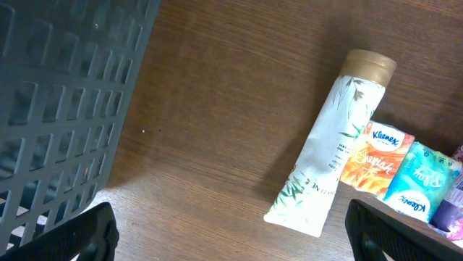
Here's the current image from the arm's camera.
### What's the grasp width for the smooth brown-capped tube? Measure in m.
0.027

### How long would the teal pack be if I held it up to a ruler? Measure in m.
0.074

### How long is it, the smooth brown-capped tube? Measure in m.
0.048

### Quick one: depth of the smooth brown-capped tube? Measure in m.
0.231

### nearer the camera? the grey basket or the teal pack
grey basket

